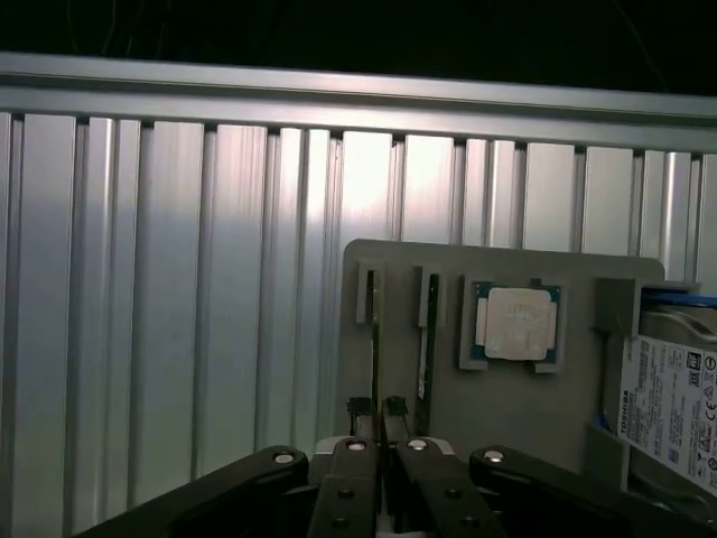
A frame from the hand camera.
How far apart are point [440, 330] and point [669, 362] in real space, point to point, in inches? Roughly is fine. Number only. 5
Tell me the distance from the viewpoint to point [252, 33]. (Unit: inches) Roughly is fine. Number only. 40
Point [215, 167] from point [351, 214], distance, in inches? Roughly is fine. Number only. 4
